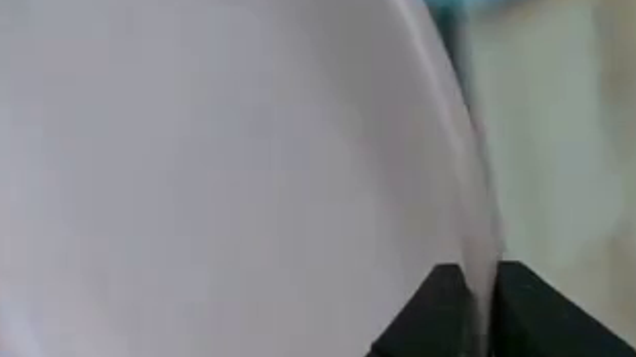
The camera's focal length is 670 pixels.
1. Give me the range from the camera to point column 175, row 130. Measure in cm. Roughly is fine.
Approximately 17 centimetres.
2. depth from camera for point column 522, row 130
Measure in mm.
Approximately 414 millimetres.
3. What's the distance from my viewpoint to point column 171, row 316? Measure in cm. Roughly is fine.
Approximately 18 centimetres.
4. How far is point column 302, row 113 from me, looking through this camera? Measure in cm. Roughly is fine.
Approximately 14 centimetres.
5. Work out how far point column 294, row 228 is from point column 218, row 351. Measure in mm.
Approximately 42 millimetres.
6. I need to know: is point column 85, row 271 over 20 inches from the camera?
No.
